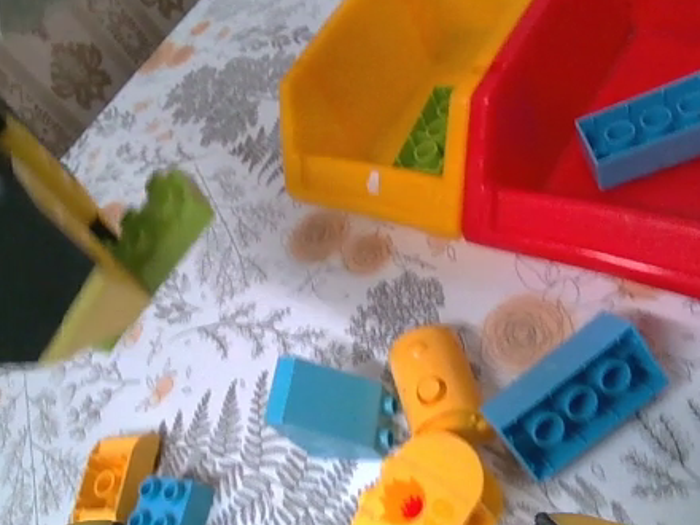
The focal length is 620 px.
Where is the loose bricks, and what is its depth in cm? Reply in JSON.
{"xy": [571, 390], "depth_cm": 23.2}
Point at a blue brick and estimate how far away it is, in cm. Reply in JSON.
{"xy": [656, 123], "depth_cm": 28.7}
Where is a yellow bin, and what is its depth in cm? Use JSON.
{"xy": [366, 105], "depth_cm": 38.4}
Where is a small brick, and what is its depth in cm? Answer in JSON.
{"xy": [422, 134], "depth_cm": 35.7}
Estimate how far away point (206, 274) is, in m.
0.412
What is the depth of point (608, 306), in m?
0.273
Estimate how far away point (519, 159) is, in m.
0.293
